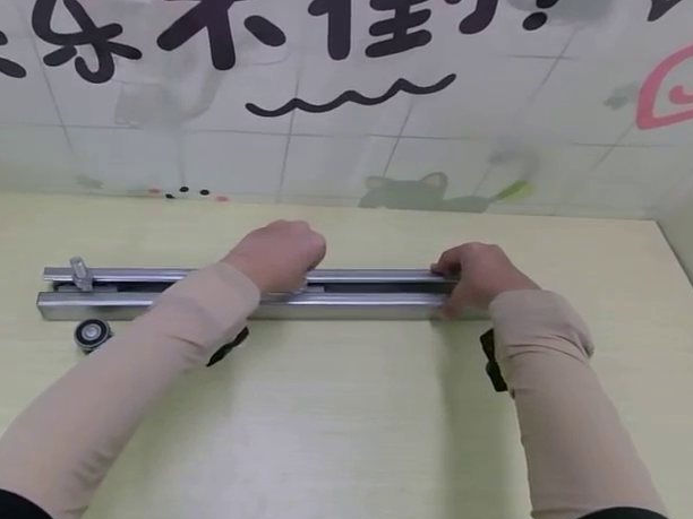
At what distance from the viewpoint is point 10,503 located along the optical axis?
0.25 m

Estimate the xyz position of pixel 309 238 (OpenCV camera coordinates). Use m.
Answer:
(-0.033, -0.020, 0.476)

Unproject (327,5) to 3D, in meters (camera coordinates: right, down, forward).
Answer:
(-0.015, -0.232, 0.434)

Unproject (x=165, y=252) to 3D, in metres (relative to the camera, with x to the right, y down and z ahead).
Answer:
(-0.205, -0.007, 0.592)

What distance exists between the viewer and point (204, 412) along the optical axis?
51.1cm

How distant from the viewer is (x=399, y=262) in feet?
2.65

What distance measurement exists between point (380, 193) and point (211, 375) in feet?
1.04

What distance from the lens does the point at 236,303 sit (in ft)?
1.27

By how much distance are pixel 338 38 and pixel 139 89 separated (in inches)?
7.79

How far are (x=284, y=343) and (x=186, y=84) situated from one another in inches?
12.12

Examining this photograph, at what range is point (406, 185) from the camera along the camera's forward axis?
673 mm

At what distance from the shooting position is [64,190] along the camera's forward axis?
622 mm

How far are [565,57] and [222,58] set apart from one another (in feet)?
1.03

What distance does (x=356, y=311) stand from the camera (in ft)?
2.01

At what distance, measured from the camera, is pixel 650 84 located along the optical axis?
56.9cm

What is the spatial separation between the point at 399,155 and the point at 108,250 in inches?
13.85

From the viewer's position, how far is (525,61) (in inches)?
20.56
